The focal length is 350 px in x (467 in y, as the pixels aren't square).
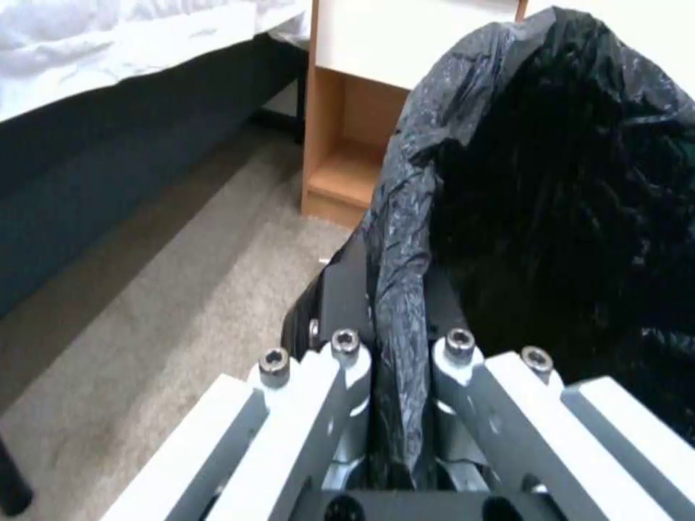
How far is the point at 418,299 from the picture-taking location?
0.10 meters

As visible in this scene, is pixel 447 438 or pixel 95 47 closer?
pixel 447 438

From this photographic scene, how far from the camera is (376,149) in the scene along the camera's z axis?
106.7 centimetres

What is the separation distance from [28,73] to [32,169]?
111 mm

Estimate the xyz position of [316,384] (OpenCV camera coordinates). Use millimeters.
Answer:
(-7, 21, 80)

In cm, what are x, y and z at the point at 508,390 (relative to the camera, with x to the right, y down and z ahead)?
(3.2, 2.0, 7.1)

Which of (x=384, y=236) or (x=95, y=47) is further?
(x=95, y=47)

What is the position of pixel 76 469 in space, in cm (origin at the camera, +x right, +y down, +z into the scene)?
(-35.0, 20.4, 45.3)

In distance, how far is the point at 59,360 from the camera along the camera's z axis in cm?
55.1

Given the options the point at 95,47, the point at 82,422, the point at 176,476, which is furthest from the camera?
the point at 82,422

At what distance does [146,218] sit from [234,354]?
1.305ft

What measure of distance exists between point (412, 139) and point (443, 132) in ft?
0.04

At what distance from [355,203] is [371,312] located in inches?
30.36

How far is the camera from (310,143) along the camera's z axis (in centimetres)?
83.2

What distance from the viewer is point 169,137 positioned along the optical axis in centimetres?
53.7

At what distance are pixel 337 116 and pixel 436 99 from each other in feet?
3.04

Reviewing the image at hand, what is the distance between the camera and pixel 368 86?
3.404 feet

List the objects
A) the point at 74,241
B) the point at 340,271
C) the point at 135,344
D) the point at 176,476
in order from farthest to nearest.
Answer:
the point at 135,344 > the point at 74,241 > the point at 340,271 > the point at 176,476

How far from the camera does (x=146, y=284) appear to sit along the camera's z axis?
0.68 metres

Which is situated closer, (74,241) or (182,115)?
(74,241)

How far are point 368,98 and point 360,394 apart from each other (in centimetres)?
104.1

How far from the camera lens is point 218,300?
2.234 feet

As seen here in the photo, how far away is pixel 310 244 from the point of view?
0.84m
